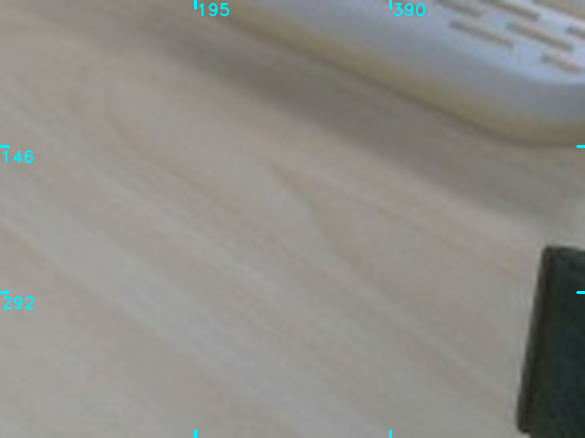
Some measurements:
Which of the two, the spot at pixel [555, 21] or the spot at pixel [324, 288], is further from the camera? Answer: the spot at pixel [555, 21]
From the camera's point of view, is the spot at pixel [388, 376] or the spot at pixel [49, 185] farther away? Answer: the spot at pixel [49, 185]
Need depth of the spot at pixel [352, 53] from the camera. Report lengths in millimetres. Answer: 298 mm
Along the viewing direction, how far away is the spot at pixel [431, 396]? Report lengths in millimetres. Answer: 225 mm
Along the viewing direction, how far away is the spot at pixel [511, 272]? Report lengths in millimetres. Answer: 252 mm
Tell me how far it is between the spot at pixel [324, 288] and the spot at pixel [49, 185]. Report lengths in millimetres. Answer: 92 mm
